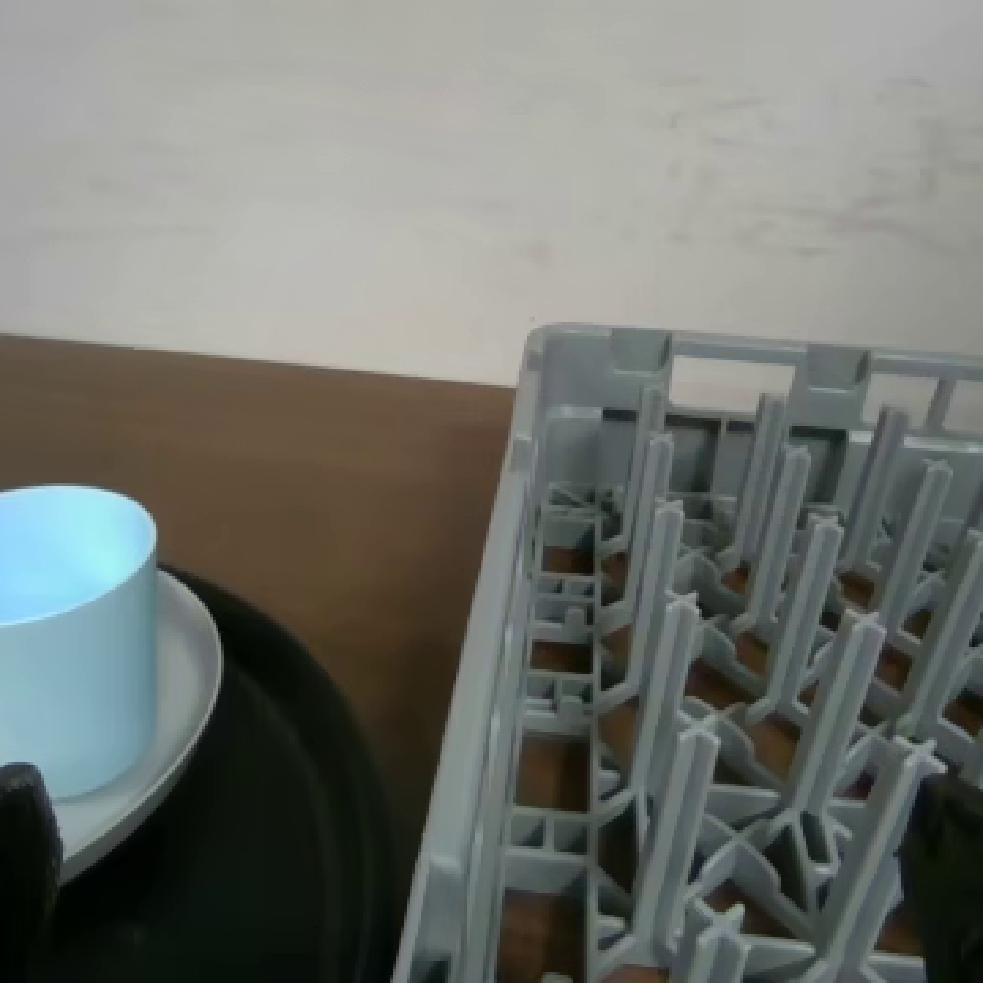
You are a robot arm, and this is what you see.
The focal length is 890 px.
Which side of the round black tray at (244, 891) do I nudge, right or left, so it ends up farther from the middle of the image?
right

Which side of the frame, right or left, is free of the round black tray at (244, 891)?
right

